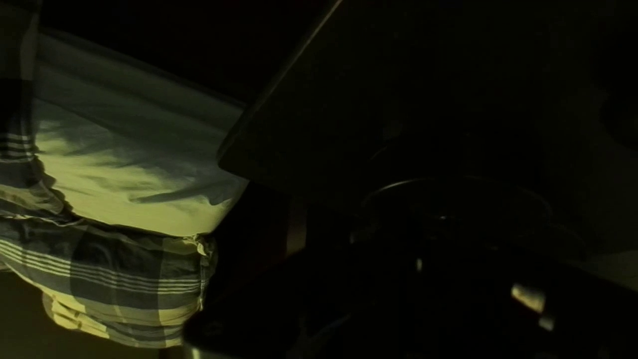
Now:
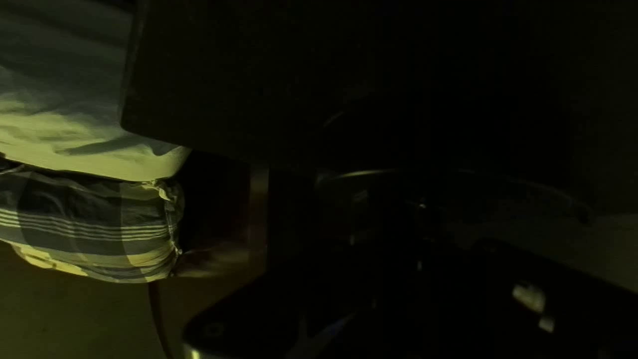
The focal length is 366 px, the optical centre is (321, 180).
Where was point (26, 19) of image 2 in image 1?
[128, 96]
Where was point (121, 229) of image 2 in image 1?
[159, 282]
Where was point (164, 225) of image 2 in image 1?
[198, 280]
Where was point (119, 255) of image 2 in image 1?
[152, 309]
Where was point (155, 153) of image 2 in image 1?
[211, 203]
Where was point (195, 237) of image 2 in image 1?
[219, 298]
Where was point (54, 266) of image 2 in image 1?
[79, 326]
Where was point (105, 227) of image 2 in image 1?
[145, 278]
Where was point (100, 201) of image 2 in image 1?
[144, 254]
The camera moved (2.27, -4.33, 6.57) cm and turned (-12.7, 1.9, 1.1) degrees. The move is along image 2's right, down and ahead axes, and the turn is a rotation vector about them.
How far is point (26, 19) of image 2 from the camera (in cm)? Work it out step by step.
Same point in image 1: (128, 96)
Lens distortion: small
With the camera's turn undone = (128, 96) rotated by (12.7, -1.9, -1.1) degrees = (93, 6)
Parallax in x = 93 − 26 = 67 px
Pixels from centre = 93 − 321 = -228 px
Depth = (focal length × move right − pixels from centre × move ahead) ÷ parallax = (366 × 2.27 − (-228) × 6.57) ÷ 67 = (830.82 − (-1497.96)) ÷ 67 = 2328.78 ÷ 67 = 34.8 cm
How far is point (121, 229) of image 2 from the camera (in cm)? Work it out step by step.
Same point in image 1: (159, 282)
Lens distortion: small
With the camera's turn undone = (159, 282) rotated by (12.7, -1.9, -1.1) degrees = (152, 202)
Parallax in x = 152 − 121 = 31 px
Pixels from centre = 152 − 321 = -169 px
Depth = (focal length × move right − pixels from centre × move ahead) ÷ parallax = (366 × 2.27 − (-169) × 6.57) ÷ 31 = (830.82 − (-1110.33)) ÷ 31 = 1941.15 ÷ 31 = 62.6 cm
